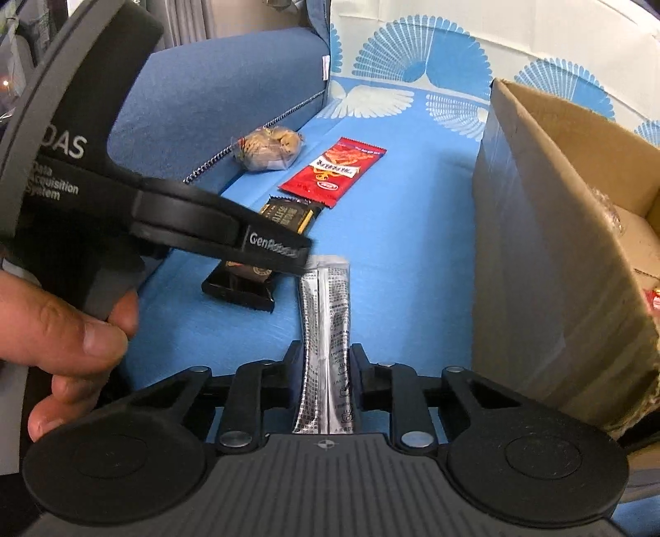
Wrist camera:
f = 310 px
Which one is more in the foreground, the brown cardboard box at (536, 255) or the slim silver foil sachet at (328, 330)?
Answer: The brown cardboard box
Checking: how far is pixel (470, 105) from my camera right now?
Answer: 18.6 in
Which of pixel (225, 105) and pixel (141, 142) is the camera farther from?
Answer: Pixel (225, 105)
